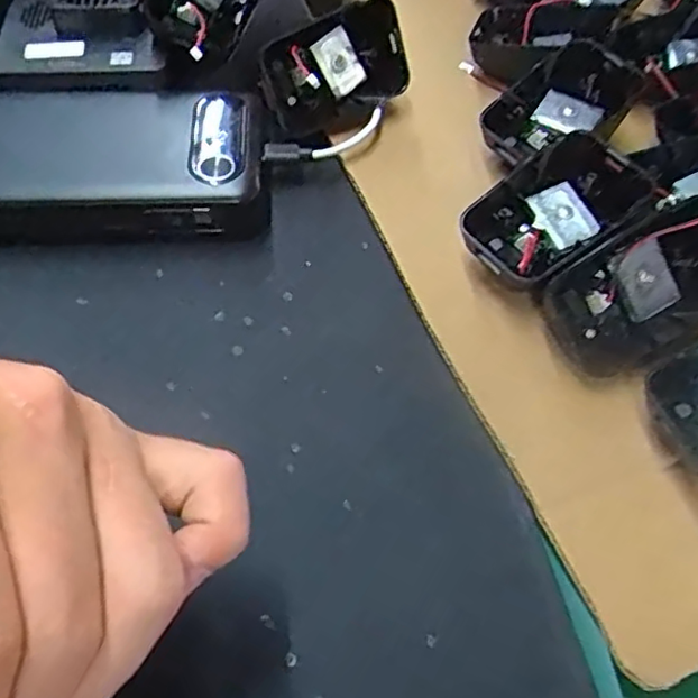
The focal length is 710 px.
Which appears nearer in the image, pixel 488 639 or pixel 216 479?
pixel 216 479

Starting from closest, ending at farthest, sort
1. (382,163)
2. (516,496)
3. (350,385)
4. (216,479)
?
1. (216,479)
2. (516,496)
3. (350,385)
4. (382,163)

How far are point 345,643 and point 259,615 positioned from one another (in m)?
0.027

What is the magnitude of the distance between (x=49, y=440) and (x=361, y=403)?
129 mm

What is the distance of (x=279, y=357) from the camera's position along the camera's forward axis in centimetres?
26.9

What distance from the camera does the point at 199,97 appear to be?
31.5 centimetres

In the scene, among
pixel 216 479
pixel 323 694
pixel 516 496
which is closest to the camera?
pixel 216 479

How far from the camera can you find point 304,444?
9.73 inches

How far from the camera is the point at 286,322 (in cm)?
27.9

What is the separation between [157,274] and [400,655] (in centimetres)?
17.2

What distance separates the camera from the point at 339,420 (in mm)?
252

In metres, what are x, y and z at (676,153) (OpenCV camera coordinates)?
(0.142, -0.085, 0.309)

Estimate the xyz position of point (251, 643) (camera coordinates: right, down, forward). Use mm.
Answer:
(-28, 86, 208)

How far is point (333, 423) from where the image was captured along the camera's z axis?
0.252 meters

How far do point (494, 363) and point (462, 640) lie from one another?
102 millimetres

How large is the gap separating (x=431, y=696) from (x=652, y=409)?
120 millimetres

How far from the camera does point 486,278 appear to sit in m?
0.287

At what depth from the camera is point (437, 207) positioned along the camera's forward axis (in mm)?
310

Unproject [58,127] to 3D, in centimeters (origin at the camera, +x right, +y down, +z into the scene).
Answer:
(-12.6, -9.6, 30.9)

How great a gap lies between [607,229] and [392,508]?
0.131 metres

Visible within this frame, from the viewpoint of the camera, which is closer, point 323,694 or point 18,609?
point 18,609

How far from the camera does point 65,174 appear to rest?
0.292 meters

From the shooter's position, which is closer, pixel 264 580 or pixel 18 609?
pixel 18 609
